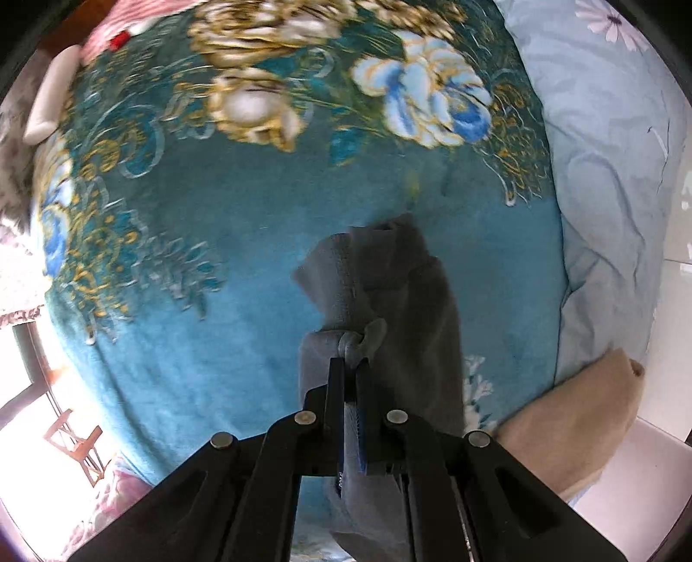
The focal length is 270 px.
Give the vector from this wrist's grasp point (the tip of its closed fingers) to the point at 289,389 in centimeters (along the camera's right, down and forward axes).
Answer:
(-6.3, 7.5, 15.8)

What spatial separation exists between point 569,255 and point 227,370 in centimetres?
55.8

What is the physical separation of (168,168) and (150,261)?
100mm

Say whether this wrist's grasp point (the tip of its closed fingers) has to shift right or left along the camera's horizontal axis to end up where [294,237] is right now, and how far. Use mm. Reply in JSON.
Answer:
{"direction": "left", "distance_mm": 49}

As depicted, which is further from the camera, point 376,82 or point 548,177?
point 548,177

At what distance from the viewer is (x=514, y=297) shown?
0.36 metres

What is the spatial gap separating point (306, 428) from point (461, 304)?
0.31 metres

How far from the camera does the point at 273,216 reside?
250 mm

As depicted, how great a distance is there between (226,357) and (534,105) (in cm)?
63.0

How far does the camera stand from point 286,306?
27.1cm

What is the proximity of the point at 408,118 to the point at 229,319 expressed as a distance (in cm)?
30.4

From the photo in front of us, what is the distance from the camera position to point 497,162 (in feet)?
0.98

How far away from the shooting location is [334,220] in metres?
0.27

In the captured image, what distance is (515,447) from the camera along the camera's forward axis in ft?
1.15

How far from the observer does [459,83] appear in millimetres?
259

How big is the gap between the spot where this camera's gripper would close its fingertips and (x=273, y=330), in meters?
0.16

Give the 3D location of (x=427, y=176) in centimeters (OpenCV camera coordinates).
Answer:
(9.8, -13.8, 28.0)

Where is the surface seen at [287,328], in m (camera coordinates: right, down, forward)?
(-0.059, 0.036, 0.276)

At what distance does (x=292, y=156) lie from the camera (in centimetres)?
24.1

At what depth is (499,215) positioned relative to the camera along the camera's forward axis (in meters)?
0.32

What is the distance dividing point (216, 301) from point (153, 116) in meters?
0.23

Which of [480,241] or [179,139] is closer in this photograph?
[179,139]

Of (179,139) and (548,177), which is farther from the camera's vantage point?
(548,177)

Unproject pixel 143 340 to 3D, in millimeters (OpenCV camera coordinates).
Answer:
(-226, 52, 235)

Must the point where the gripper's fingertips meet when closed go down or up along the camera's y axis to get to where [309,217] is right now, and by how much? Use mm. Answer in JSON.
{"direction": "up", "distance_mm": 112}
